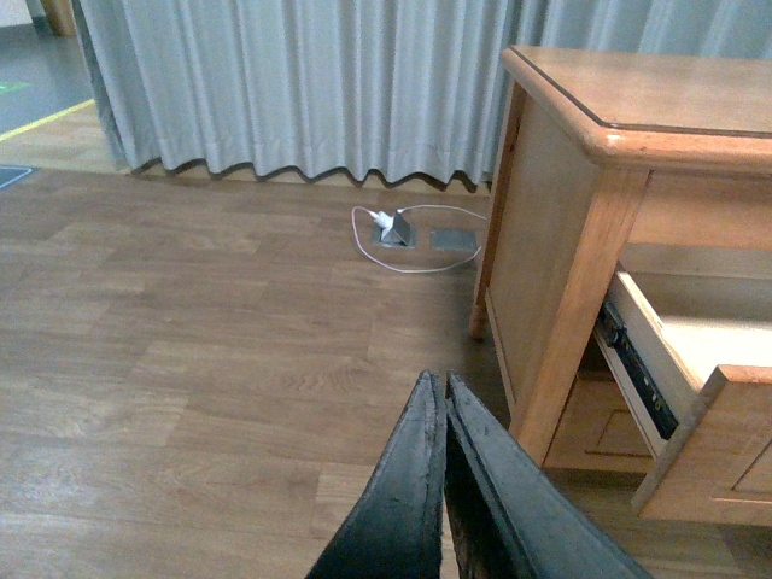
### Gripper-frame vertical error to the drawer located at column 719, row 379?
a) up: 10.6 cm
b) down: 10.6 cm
b

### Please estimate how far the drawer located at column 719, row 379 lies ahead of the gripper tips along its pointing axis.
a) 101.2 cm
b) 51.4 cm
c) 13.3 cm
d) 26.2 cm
c

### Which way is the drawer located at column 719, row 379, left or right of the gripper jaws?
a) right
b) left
a

